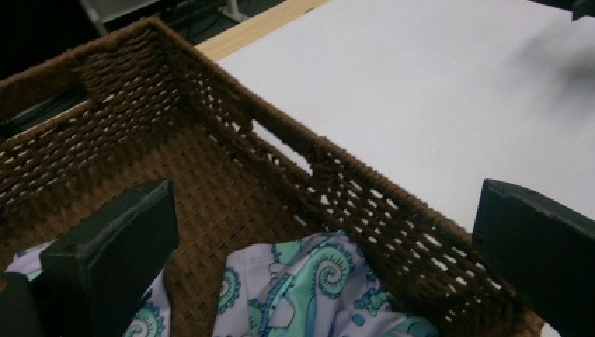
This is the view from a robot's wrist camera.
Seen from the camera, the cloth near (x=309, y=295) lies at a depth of 8.3 inches.
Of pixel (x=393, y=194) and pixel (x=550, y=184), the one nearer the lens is pixel (x=393, y=194).
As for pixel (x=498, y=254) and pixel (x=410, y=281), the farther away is pixel (x=410, y=281).
